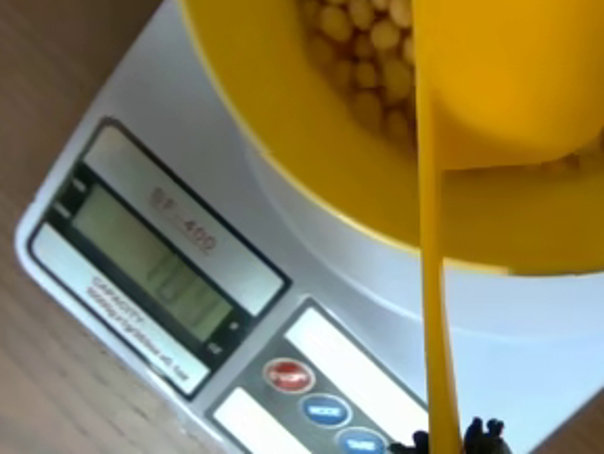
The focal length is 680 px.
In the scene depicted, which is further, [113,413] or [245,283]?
[113,413]

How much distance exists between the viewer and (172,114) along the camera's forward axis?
0.189m

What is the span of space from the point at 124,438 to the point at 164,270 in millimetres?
74

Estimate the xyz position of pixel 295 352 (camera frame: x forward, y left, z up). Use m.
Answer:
(0.194, 0.001, -0.035)

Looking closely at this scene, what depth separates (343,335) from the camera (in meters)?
0.186

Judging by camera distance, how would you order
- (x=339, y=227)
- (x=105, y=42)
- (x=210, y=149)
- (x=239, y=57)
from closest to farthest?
(x=239, y=57) → (x=339, y=227) → (x=210, y=149) → (x=105, y=42)

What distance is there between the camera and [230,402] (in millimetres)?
207

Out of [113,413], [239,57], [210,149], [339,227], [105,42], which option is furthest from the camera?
[113,413]

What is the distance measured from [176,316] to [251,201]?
0.044 meters

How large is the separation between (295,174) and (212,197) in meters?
0.079

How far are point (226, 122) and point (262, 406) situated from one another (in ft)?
0.270

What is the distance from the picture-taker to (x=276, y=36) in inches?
5.33

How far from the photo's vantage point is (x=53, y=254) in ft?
0.712

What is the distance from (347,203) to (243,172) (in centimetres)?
7.4

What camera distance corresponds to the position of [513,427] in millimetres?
175

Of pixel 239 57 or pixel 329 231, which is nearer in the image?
pixel 239 57

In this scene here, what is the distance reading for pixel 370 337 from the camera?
18.3 cm

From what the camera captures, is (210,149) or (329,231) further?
(210,149)

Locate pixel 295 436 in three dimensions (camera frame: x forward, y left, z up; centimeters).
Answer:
(20.1, 0.1, -6.2)

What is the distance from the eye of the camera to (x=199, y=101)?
18.6 centimetres

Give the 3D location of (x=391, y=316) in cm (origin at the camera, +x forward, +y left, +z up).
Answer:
(17.9, -2.4, -2.4)

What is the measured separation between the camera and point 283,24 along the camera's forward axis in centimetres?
13.9
